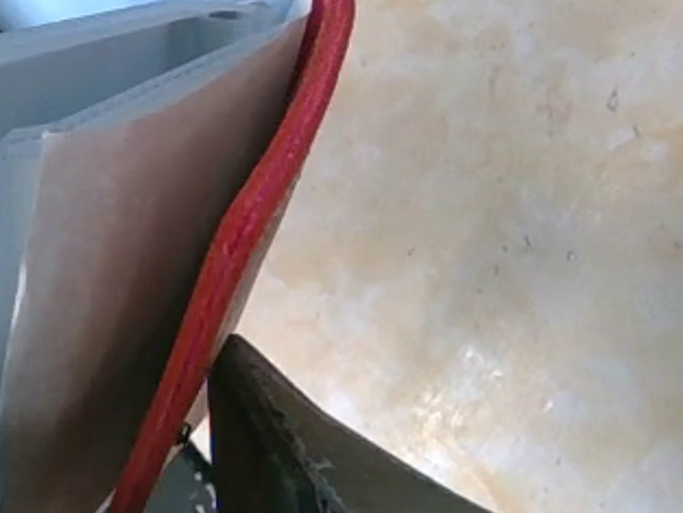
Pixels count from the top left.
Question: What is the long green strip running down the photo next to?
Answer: The strip is red, beside a tan panel.

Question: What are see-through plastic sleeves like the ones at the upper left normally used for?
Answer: Holding and protecting cards or papers

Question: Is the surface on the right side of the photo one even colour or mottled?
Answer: It is mottled, with beige and whitish patches.

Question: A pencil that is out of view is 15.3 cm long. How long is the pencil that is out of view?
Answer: The pencil is 15.3 cm long.

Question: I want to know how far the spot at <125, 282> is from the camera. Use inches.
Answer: It's about 4.4 inches away.

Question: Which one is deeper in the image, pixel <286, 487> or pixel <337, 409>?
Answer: Pixel <337, 409> is more distant.

